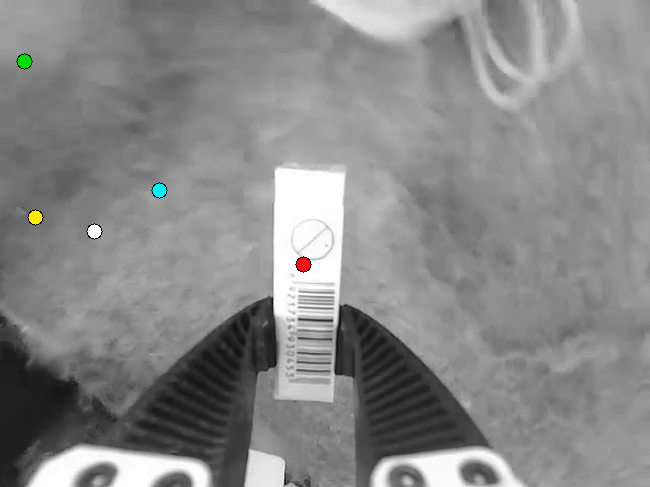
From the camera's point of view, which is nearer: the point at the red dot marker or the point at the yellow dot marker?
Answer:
the point at the red dot marker
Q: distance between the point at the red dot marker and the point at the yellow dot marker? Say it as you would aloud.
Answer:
seven inches
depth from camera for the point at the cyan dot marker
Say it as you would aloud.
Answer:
nine inches
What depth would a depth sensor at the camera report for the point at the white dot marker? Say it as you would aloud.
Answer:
nine inches
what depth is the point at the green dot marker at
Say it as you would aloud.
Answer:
eight inches
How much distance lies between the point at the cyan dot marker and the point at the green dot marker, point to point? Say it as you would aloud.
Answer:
three inches
